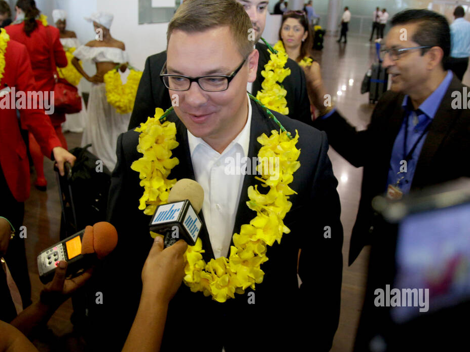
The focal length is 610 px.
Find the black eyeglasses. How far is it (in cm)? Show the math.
Pixel: (201, 81)
Edge pixels: (163, 82), (235, 77)
Span in pixels = sqrt((235 - 163)**2 + (82 - 77)**2) = 72 px
Actual span ~ 12.1 cm
Distance from the camera = focal length * actual span / span in pixels = 610 * 12.1 / 72 = 102.5 cm
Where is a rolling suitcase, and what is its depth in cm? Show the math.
Pixel: (82, 212)
Edge pixels: (78, 331), (84, 147)
Span in pixels = sqrt((84 - 78)**2 + (331 - 147)**2) = 184 px
Actual span ~ 50.5 cm
Distance from the camera = focal length * actual span / span in pixels = 610 * 50.5 / 184 = 167.4 cm
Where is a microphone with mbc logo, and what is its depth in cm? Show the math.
Pixel: (180, 213)
Edge pixels: (166, 246), (193, 180)
Span in pixels = sqrt((193 - 166)**2 + (246 - 180)**2) = 71 px
Actual span ~ 10.9 cm
Distance from the camera = focal length * actual span / span in pixels = 610 * 10.9 / 71 = 93.6 cm
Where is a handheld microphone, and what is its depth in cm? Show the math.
Pixel: (78, 250)
Edge pixels: (38, 270), (116, 231)
Span in pixels = sqrt((116 - 38)**2 + (270 - 231)**2) = 87 px
Actual span ~ 15.4 cm
Distance from the camera = focal length * actual span / span in pixels = 610 * 15.4 / 87 = 108.0 cm
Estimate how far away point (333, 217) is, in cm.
118.1
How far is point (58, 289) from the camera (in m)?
1.115
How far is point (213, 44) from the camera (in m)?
1.001
